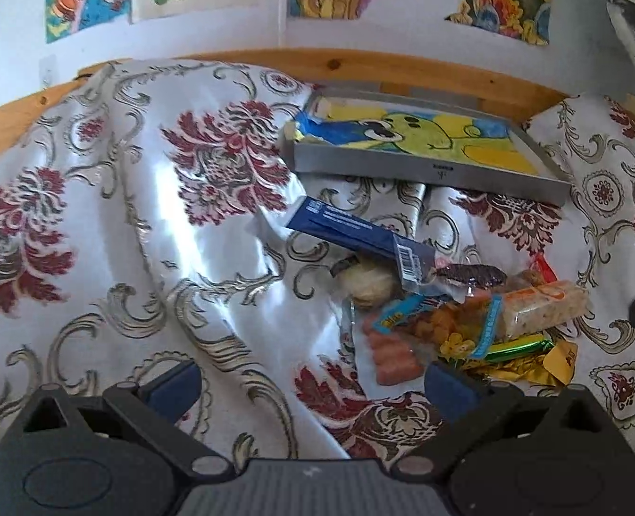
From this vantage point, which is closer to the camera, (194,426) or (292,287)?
(194,426)

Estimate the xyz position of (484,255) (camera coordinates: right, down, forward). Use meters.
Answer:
(0.171, -0.004, 0.330)

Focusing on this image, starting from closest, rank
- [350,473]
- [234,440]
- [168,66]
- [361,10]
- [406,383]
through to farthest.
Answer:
[350,473] → [234,440] → [406,383] → [168,66] → [361,10]

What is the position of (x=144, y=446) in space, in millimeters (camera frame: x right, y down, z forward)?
(-39, 42, 63)

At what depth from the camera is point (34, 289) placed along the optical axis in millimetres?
202

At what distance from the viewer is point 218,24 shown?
52.5cm

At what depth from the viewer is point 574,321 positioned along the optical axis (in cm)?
28.2

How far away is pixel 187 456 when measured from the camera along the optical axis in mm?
58

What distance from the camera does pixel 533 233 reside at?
0.334 m

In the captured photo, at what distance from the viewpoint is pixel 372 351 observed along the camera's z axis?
262 millimetres

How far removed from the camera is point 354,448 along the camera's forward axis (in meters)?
0.190

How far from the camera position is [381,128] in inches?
19.69

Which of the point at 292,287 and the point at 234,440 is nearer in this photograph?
the point at 234,440

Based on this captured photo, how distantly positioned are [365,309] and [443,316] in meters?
0.067

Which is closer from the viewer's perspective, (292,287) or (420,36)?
(292,287)

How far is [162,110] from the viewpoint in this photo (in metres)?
0.351

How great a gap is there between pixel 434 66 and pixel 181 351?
568mm

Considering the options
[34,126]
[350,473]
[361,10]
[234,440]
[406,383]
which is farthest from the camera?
[361,10]

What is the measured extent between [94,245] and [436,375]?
0.940ft

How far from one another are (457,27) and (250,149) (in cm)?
48.5

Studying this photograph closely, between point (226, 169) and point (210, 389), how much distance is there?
0.229 metres

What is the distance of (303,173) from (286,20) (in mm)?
354

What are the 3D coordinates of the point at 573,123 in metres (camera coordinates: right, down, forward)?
(0.416, -0.226, 0.426)
